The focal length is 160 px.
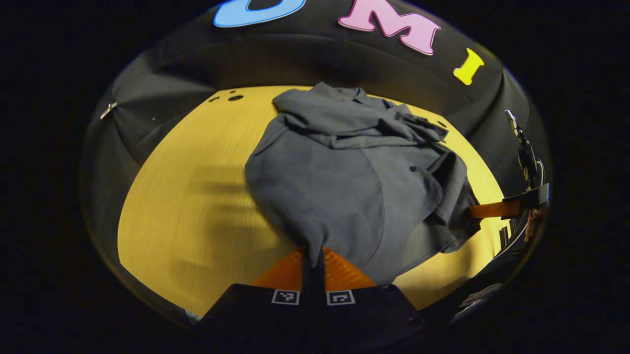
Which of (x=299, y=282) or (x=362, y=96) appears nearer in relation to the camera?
(x=299, y=282)

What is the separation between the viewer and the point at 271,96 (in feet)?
1.375

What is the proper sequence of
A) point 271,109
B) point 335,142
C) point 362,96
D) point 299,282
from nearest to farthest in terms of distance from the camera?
point 299,282 < point 335,142 < point 271,109 < point 362,96

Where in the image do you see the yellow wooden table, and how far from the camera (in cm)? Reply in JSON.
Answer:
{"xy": [187, 196], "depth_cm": 17.3}

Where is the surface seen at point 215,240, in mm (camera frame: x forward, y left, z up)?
(145, 115, -79)

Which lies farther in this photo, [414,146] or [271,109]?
[271,109]

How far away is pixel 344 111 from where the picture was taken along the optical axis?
26.9 cm

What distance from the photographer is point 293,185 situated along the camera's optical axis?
20.0 centimetres

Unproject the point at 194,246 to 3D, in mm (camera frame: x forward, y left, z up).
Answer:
(133, 146, -91)

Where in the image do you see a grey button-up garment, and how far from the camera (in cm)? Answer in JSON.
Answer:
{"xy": [344, 182], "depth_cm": 21.2}

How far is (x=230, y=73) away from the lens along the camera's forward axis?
387 mm

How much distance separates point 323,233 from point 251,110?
1.234 ft

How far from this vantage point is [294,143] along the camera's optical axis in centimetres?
25.5

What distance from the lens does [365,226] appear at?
0.171 metres

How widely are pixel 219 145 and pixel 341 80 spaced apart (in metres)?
0.494

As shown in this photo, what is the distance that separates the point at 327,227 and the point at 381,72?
60.1 cm

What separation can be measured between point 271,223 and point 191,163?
0.197m

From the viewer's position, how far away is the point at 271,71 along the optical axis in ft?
1.370

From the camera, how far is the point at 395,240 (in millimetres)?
161
